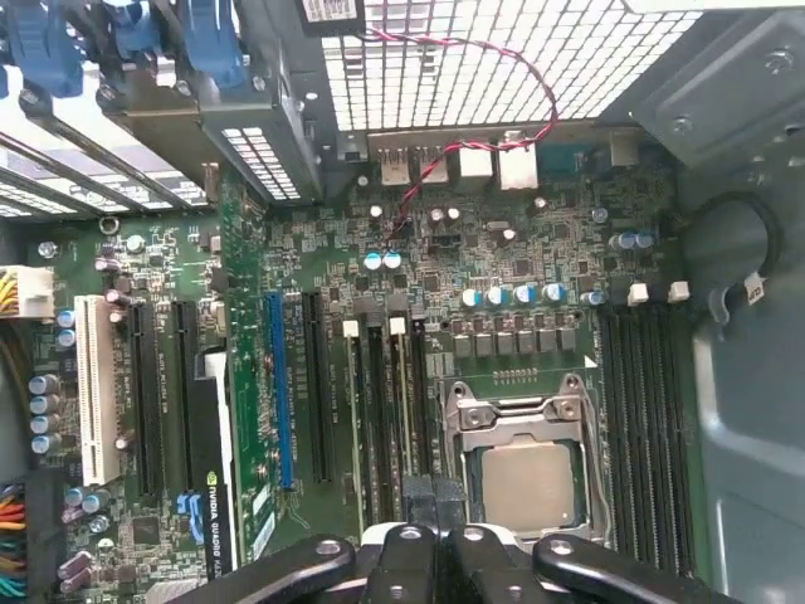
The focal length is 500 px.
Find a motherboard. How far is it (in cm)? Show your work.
Pixel: (347, 349)
Edge pixels: (42, 403), (601, 343)
Apparent span = sqrt((601 - 42)^2 + (403 - 343)^2) = 562 px
Physical span ≈ 26.8 cm
Distance from the camera = focal length * physical span / apparent span = 500 * 26.8 / 562 = 23.8 cm
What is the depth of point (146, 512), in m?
0.236
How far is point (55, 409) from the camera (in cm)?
23.1
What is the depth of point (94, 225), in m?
0.239
